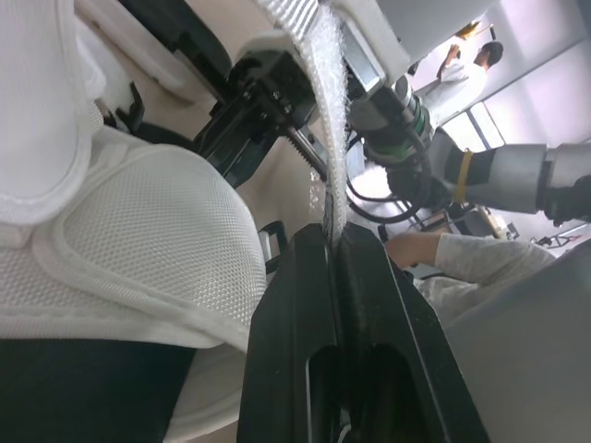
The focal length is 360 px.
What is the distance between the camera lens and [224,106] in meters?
0.210

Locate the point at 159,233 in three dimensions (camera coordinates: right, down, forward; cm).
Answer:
(-4.3, 0.4, 11.6)

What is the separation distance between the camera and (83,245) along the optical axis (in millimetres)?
100

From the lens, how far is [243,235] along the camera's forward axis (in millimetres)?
144

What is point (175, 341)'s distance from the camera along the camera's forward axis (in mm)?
104

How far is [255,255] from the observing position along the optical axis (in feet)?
0.467

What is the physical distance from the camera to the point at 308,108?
0.213m

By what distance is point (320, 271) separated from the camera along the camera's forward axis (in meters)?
0.068

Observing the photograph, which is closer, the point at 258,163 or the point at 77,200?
the point at 77,200

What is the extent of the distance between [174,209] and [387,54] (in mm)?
119

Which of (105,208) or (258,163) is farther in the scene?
(258,163)

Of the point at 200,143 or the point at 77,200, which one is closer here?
the point at 77,200

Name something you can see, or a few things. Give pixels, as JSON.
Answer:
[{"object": "white strap", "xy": [331, 138]}]

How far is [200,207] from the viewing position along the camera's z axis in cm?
13.7

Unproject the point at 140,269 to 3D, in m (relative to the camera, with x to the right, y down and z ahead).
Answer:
(-0.044, 0.014, 0.104)

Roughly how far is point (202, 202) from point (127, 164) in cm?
2.9

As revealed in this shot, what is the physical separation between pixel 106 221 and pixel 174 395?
0.063m

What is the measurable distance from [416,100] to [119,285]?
0.974 ft
